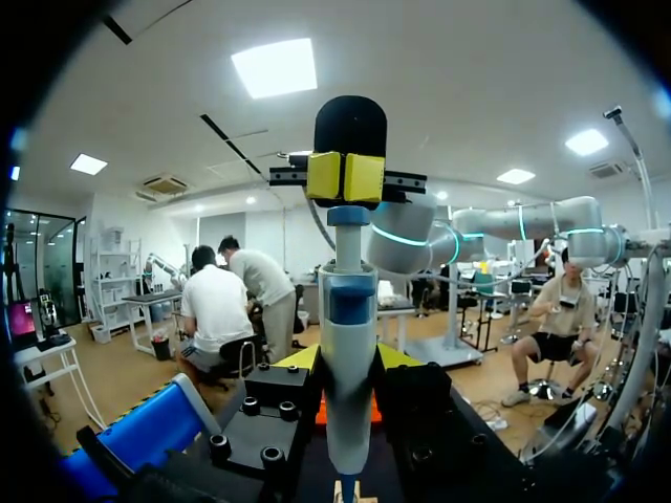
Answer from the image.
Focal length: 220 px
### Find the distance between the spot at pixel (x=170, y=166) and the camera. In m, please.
2.26 m

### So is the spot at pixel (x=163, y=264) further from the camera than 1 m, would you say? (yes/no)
Yes

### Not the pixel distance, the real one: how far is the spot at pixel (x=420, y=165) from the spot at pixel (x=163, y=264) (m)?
3.92 m

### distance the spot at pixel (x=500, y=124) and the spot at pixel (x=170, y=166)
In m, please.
4.34 m

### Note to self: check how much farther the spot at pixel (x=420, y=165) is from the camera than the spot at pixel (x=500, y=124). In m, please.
1.52 m

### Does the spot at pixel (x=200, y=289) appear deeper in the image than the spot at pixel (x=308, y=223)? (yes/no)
No

